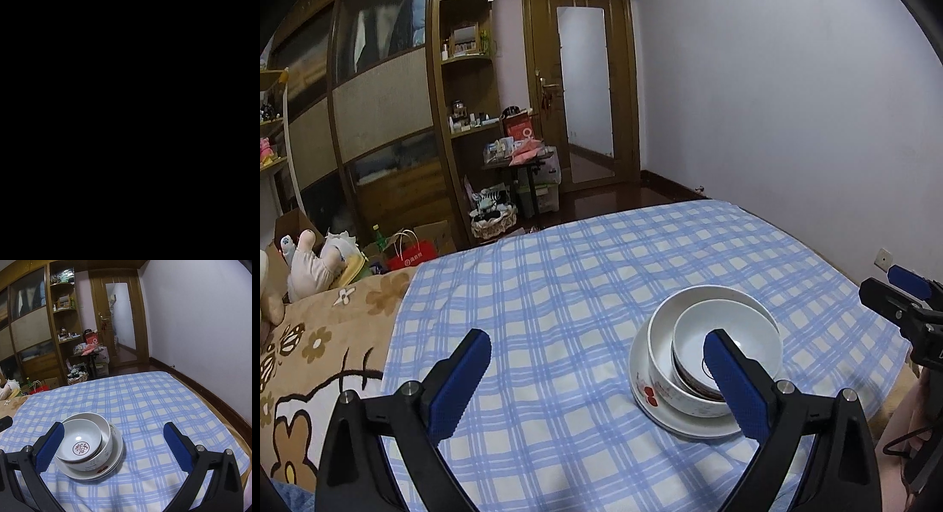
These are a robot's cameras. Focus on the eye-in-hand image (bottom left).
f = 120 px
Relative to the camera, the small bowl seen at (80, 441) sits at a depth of 25 centimeters.
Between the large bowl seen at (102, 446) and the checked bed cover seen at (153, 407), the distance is 24 centimeters.
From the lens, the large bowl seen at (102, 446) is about 22 centimeters away.
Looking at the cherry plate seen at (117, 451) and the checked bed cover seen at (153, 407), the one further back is the checked bed cover.
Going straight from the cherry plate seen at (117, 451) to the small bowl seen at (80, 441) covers 9 centimeters.
